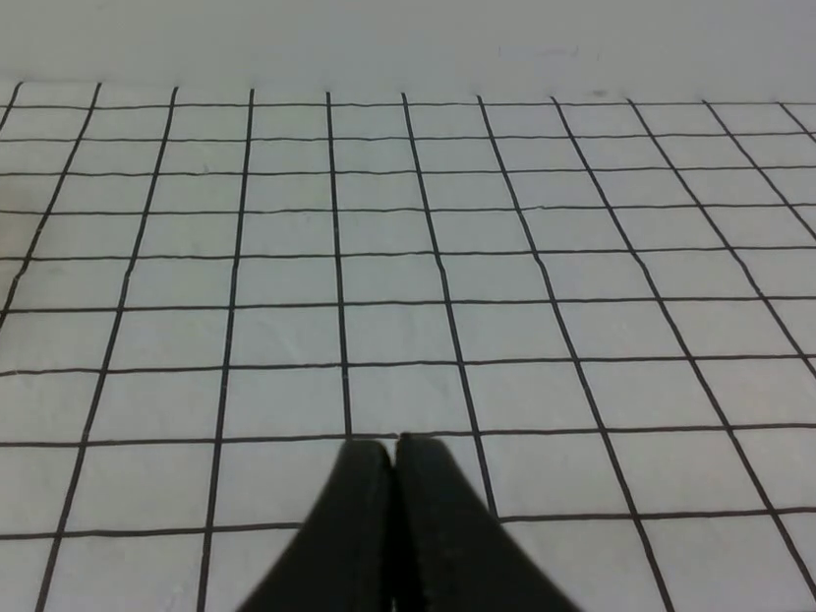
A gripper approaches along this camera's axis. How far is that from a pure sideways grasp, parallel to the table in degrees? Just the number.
39

